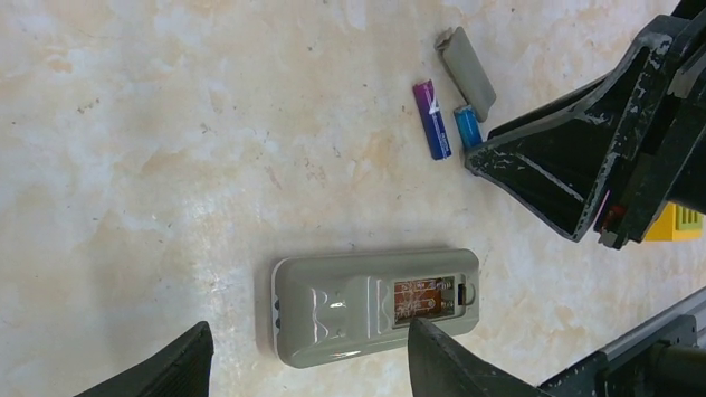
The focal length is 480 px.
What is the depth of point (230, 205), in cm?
20.8
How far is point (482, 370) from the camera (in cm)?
10.4
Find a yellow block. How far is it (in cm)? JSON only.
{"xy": [679, 224], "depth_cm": 40.7}
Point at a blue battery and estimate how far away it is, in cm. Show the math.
Position in the image: (465, 117)
Edges: (461, 106), (474, 146)
Size in pixels = √((474 − 461)² + (146 − 106)²) = 42 px
Real size ≈ 2.4 cm
Distance = focal length × real size / size in pixels = 480 × 2.4 / 42 = 27.4 cm
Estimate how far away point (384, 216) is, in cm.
25.9
